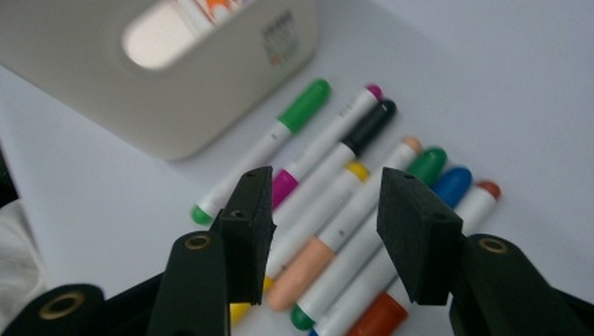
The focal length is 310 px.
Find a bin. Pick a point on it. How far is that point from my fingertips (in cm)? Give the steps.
Where the fingertips would meet: at (320, 185), depth ≈ 11.2 cm
Bin: at (210, 77), depth ≈ 18.4 cm
Forward = object depth - fingertip depth = 18.4 - 11.2 = 7.2 cm
Right of the fingertips ≈ -6.1 cm
Down from the fingertips ≈ -6.1 cm
Distance = sqrt(forward^2 + right^2 + down^2) = sqrt(7.2^2 + (-6.1)^2 + (-6.1)^2) = 11.2 cm
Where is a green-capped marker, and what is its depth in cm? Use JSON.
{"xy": [304, 105], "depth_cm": 21.9}
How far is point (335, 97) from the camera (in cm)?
23.2
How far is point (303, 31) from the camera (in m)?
0.21
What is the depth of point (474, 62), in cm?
22.1
